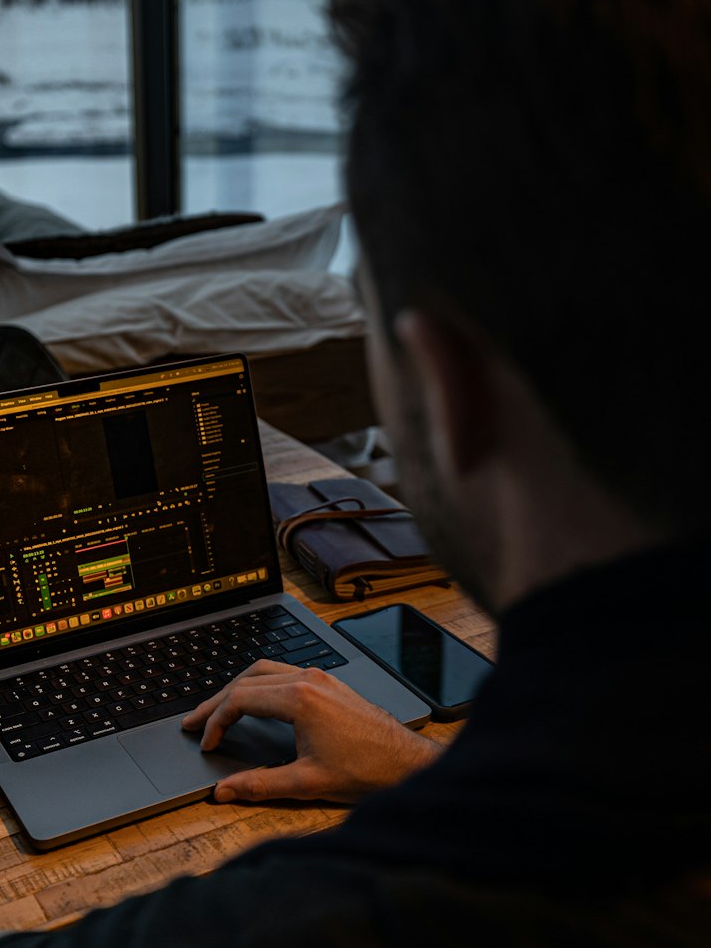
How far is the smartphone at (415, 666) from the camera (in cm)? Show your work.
Opposite edges: (351, 616), (464, 718)
Real span across the view ≈ 14.6 cm
Span in pixels = √((464 − 351)² + (718 − 616)²) = 152 px
Focal length ≈ 1120 px
Depth = focal length × real span / span in pixels = 1120 × 14.6 / 152 = 107.6 cm
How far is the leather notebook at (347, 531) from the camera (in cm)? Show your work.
Opposite edges: (269, 484), (446, 580)
Real span across the view ≈ 22.3 cm
Span in pixels = √((446 − 269)² + (580 − 484)²) = 201 px
Depth = focal length × real span / span in pixels = 1120 × 22.3 / 201 = 124.3 cm
